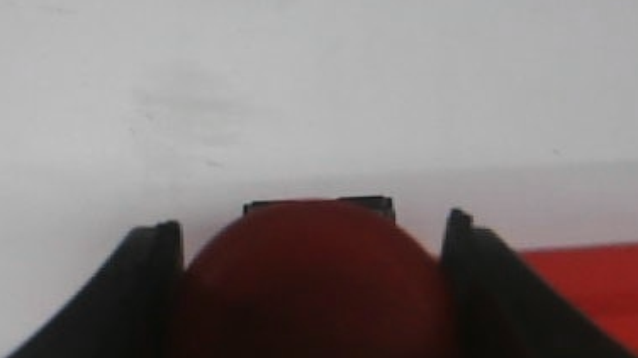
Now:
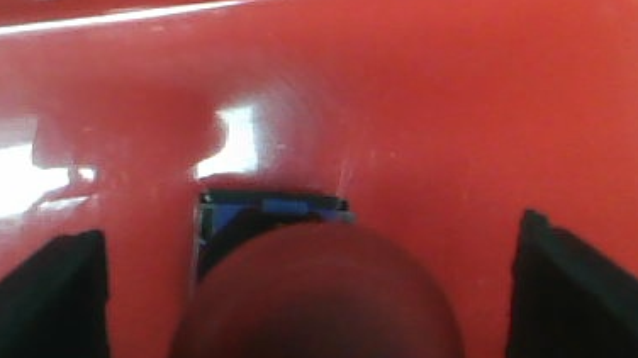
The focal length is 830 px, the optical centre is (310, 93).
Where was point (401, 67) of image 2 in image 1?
out of view
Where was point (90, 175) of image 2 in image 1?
out of view
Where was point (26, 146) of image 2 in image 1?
out of view
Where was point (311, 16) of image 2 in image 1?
hidden
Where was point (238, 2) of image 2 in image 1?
hidden
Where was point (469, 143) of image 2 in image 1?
out of view
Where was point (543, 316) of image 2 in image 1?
on the gripper
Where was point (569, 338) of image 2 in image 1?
on the gripper
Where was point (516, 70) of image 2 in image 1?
out of view
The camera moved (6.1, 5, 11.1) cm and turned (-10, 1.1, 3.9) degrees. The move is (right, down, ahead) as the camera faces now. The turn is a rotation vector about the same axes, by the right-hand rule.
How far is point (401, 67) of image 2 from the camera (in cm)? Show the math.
Same point in image 1: out of view, so can't triangulate
Estimated depth ≈ 19.2 cm
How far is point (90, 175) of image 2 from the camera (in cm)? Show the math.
Same point in image 1: out of view, so can't triangulate
Estimated depth ≈ 17.6 cm
